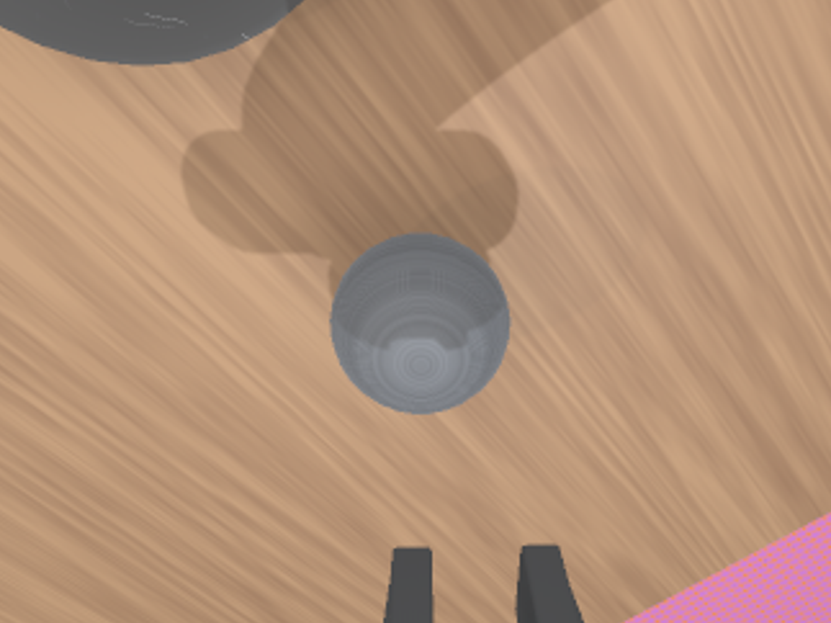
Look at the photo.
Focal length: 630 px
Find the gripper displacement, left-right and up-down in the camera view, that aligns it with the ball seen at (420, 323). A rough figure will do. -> I'd say 10 mm left and 12 mm up.
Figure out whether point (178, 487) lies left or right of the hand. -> Easy: left.
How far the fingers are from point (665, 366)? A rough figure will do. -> approx 195 mm
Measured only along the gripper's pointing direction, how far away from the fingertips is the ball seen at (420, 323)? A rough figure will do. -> I'd say 99 mm.
